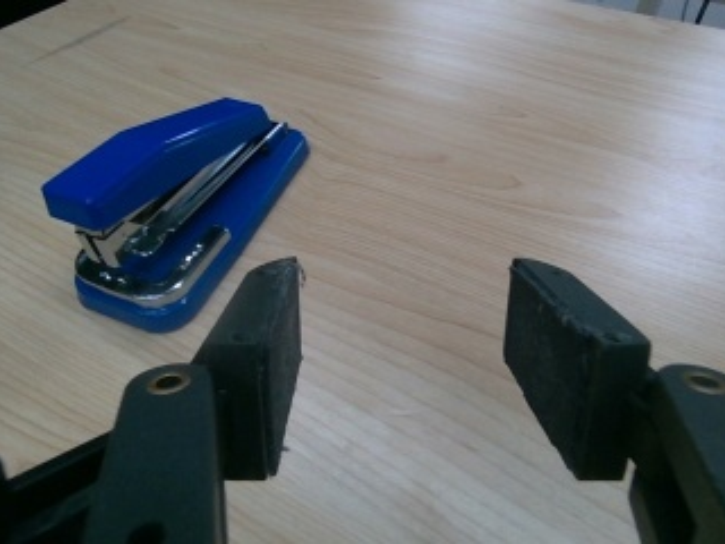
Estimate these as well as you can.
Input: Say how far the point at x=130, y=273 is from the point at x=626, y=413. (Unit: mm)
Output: 186 mm
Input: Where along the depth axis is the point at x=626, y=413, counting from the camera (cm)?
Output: 7.3 cm
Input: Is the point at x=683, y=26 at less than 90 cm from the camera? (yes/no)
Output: yes
